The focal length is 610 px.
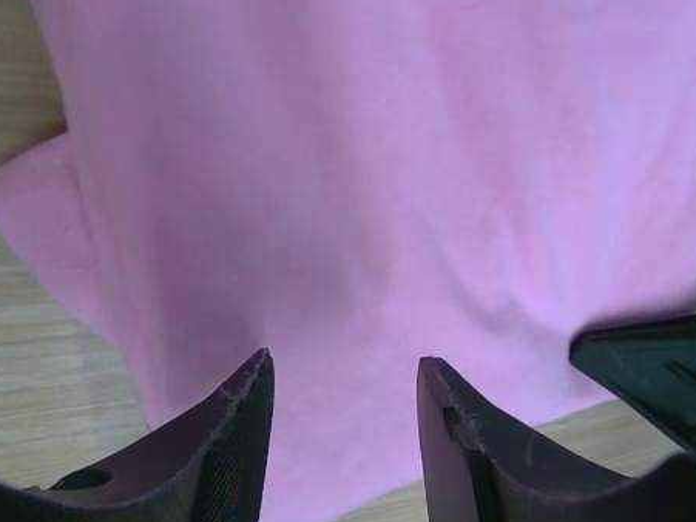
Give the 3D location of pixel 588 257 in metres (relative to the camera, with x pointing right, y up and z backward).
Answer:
(0.091, 0.001, -0.227)

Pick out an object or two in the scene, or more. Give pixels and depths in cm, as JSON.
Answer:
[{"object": "pink t-shirt", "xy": [408, 145], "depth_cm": 17.9}]

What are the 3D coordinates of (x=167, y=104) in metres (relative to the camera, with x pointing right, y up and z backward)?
(-0.044, 0.038, -0.150)

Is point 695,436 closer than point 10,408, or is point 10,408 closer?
point 10,408

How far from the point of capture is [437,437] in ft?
0.35

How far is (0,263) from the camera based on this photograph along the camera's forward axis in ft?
0.52

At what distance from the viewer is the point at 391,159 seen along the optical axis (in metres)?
0.18

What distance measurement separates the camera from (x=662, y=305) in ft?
0.86

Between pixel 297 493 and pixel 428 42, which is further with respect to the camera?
pixel 297 493

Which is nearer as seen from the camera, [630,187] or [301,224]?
[301,224]

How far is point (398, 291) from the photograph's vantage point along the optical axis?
201mm

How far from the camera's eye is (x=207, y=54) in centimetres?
14.9

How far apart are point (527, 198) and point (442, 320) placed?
51 mm

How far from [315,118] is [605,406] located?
0.22 meters

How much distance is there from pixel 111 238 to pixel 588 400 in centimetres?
21.8

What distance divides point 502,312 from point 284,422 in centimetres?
8.9

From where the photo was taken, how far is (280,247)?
0.586ft

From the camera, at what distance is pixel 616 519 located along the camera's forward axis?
43 millimetres
